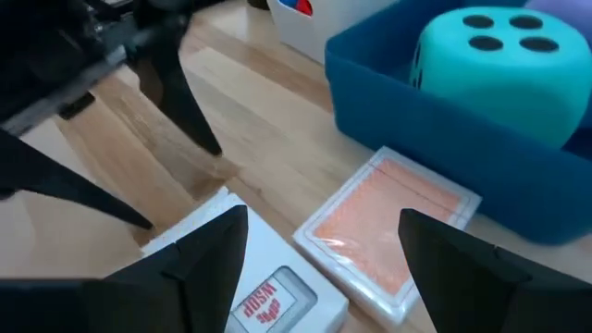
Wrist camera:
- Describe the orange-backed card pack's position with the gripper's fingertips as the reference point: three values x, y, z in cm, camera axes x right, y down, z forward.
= (1.7, 1.9, 5.1)
